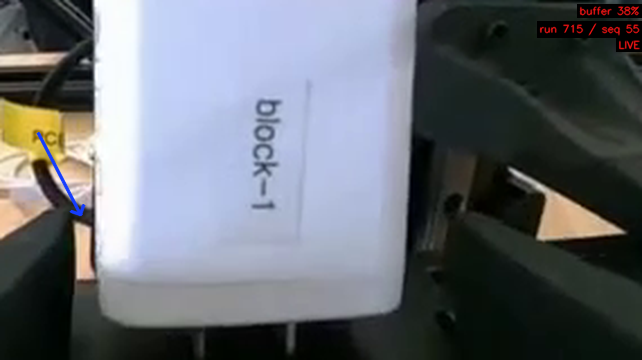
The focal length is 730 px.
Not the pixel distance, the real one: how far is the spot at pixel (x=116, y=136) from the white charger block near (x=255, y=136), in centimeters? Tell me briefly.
That's roughly 1.6 cm.
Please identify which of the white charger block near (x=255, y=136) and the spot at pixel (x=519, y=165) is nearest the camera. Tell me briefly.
The white charger block near (x=255, y=136).
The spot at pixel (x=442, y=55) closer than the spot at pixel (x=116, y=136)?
no
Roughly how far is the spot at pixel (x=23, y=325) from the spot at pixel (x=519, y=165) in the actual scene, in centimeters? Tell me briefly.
Somewhere around 10.6 cm.
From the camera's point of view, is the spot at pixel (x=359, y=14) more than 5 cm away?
yes
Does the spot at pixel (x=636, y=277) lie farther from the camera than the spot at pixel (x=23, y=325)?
yes
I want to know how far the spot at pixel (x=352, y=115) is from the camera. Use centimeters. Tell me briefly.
The camera is 8.8 cm from the spot at pixel (x=352, y=115).
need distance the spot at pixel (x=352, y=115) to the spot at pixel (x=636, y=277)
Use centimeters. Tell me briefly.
Roughly 7.4 cm in a straight line.
